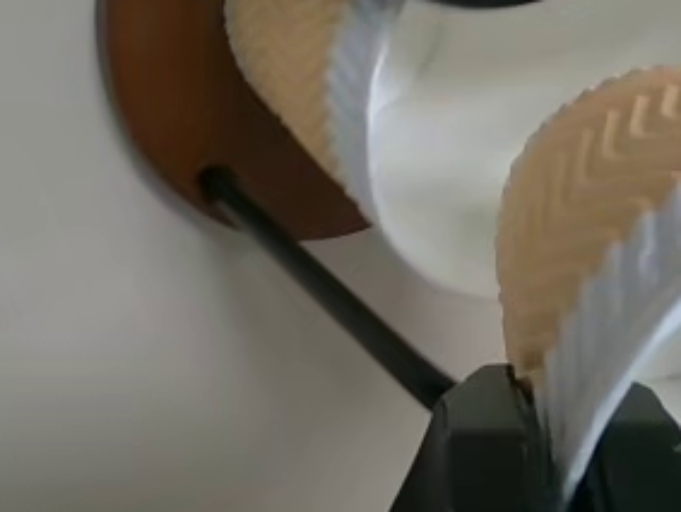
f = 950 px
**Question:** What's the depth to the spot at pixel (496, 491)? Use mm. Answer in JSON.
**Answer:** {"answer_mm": 67}

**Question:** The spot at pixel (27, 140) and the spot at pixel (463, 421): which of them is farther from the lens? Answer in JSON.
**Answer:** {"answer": "spot at pixel (27, 140)"}

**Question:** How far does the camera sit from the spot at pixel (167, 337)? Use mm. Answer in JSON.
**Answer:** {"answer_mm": 257}

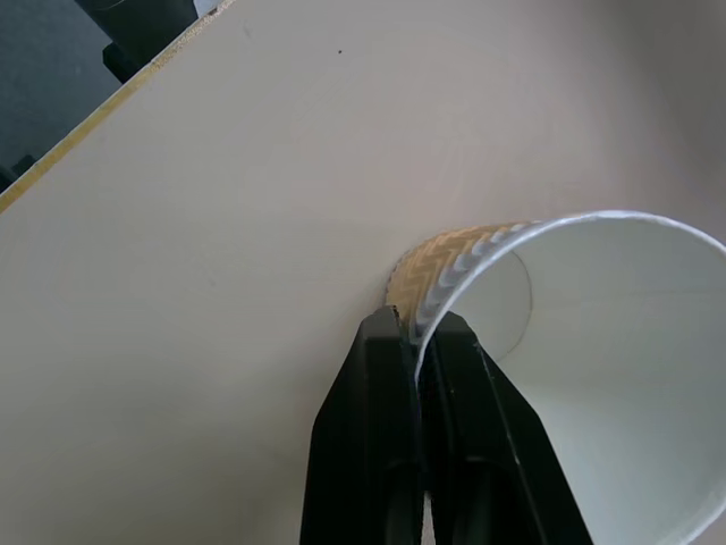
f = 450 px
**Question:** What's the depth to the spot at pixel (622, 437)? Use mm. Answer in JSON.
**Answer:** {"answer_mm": 104}

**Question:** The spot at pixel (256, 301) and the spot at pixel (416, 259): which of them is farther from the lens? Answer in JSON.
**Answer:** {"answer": "spot at pixel (256, 301)"}

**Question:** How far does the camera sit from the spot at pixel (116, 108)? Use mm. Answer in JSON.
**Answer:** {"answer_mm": 118}

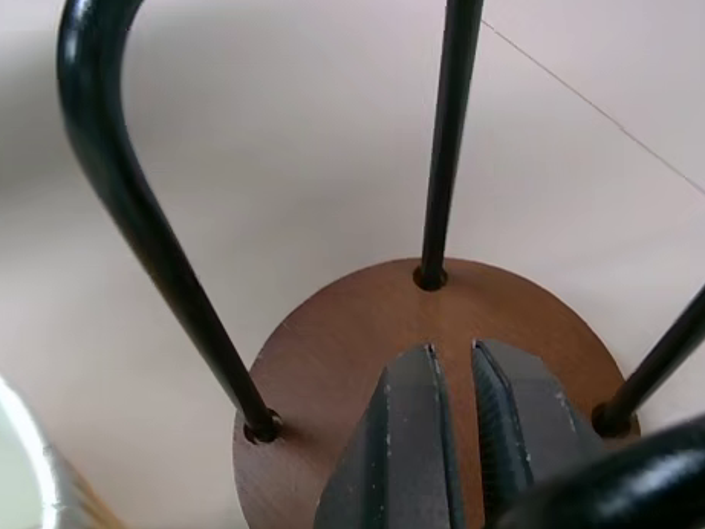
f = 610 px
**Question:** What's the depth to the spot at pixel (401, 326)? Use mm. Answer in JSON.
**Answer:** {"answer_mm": 157}

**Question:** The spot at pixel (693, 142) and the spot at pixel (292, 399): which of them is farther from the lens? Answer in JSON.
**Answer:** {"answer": "spot at pixel (693, 142)"}

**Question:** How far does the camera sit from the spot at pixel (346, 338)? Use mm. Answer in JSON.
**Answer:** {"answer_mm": 156}

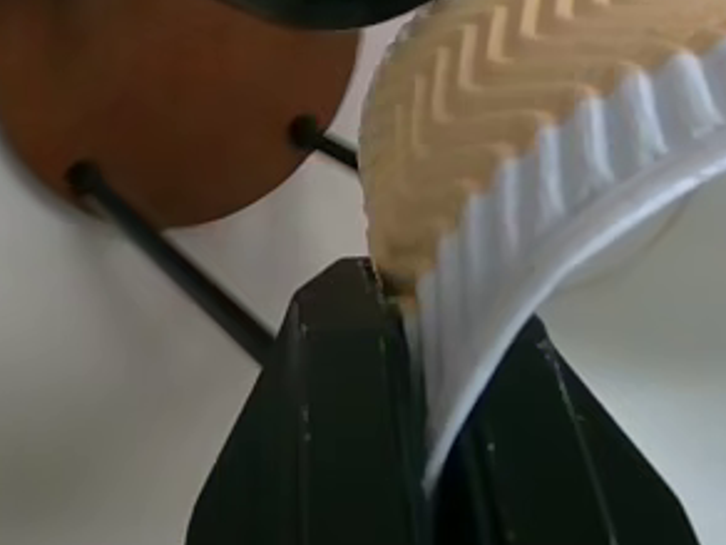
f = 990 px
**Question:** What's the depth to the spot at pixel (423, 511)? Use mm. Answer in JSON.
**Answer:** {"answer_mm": 63}

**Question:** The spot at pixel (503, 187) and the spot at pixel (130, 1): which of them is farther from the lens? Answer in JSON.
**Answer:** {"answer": "spot at pixel (130, 1)"}

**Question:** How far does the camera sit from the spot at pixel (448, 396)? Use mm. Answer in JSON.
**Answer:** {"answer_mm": 69}

